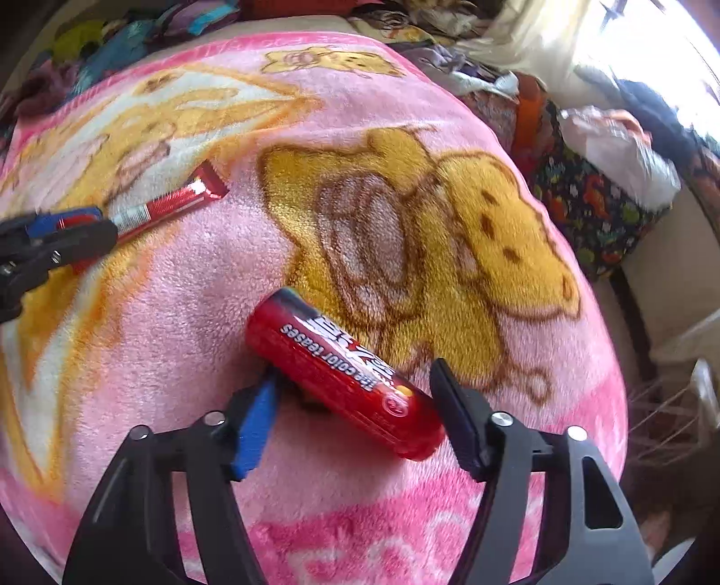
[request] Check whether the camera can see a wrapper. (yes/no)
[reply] yes
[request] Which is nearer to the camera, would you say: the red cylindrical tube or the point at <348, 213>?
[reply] red cylindrical tube
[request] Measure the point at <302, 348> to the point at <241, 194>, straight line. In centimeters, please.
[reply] 8.7
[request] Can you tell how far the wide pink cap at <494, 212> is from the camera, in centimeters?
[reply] not in the image
